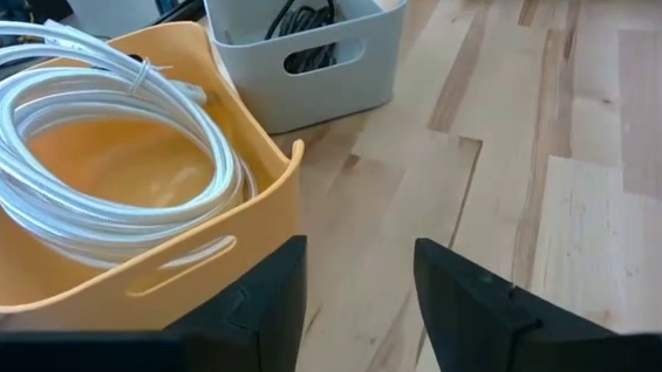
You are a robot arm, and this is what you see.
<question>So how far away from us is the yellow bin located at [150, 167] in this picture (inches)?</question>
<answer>11.3 inches</answer>
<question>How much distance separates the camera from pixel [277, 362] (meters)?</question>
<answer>0.072 meters</answer>
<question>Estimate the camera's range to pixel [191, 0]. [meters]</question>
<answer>0.469 meters</answer>
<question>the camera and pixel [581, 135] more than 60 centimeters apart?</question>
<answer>no</answer>
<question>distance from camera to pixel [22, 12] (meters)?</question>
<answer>2.631 meters</answer>
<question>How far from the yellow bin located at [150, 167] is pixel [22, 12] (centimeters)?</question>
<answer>333.5 centimeters</answer>
